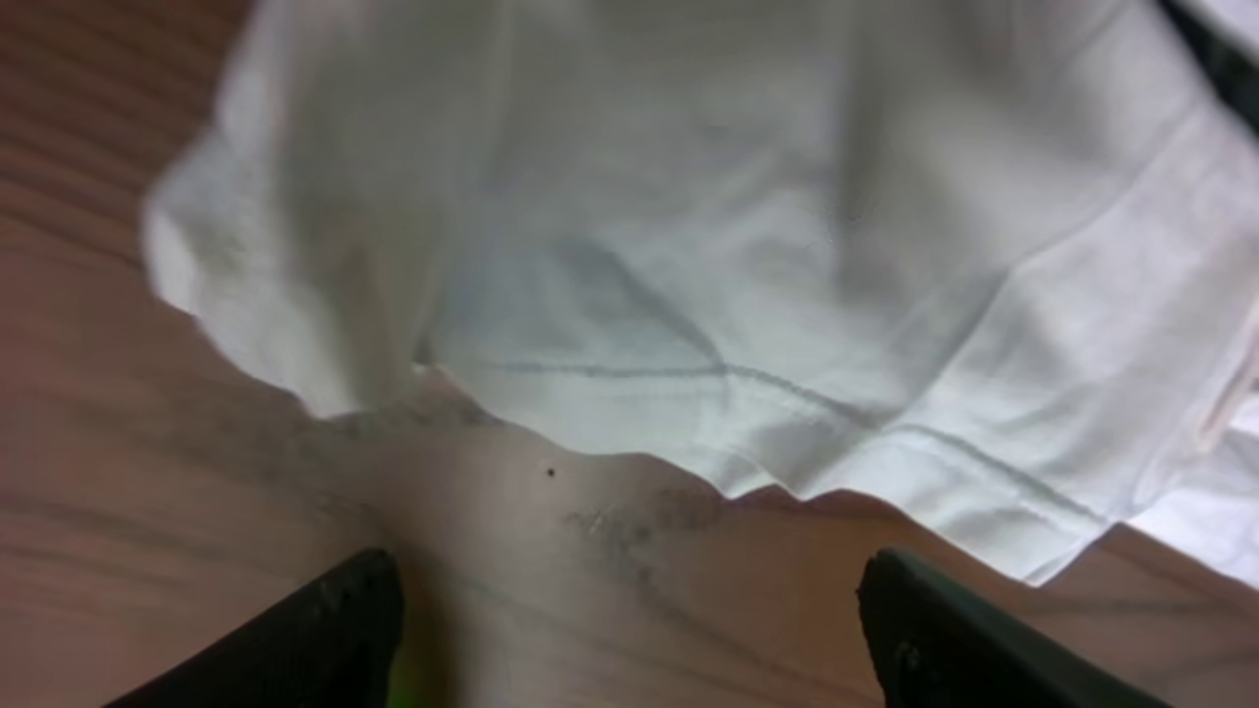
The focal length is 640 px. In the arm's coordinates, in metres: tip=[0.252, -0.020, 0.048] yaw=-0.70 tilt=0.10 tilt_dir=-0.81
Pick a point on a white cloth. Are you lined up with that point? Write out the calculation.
White cloth: at (815, 246)
Where the gripper would land: (605, 400)
Gap right in the image ~ 0.045 m
Gap up in the image ~ 0.034 m
Image right, in the arm's axes = (cos(yaw), sin(yaw)) = (cos(-0.70), sin(-0.70)) = (0.765, -0.644)
Image up, in the arm's axes = (-sin(yaw), cos(yaw)) = (0.644, 0.765)
Move = gap right * image right + gap up * image up = 0.045 * (0.765, -0.644) + 0.034 * (0.644, 0.765) = (0.056, -0.003) m
Goal = tip + move = (0.252, -0.020) + (0.056, -0.003) = (0.308, -0.023) m
Distance to move = sqrt(0.056**2 + (-0.003)**2) = 0.056 m
Lined up (within 0.02 m)? 0.056 >= 0.02, so no
